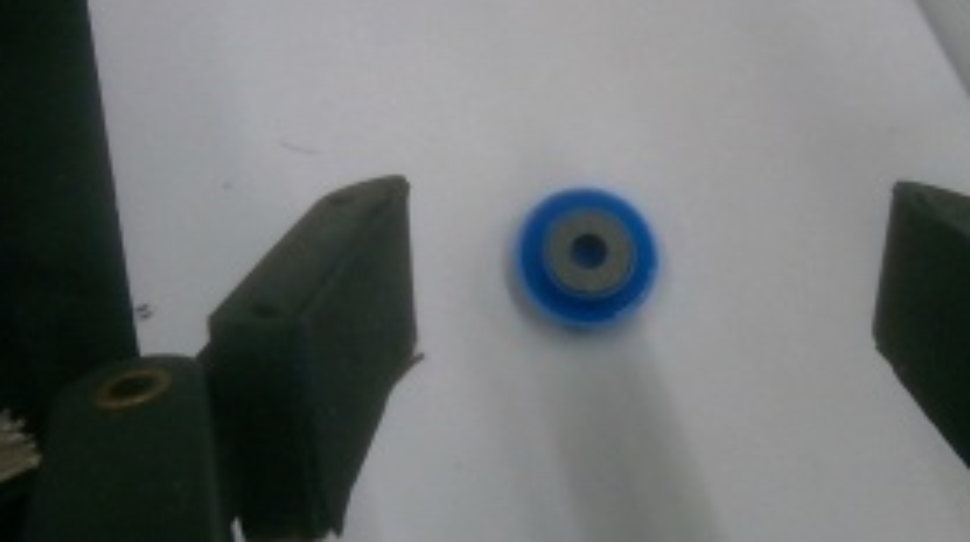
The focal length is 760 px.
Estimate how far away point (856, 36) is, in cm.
19.2
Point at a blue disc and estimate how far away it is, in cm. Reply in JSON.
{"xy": [586, 253], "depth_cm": 15.7}
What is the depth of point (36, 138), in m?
0.23
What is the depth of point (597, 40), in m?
0.18
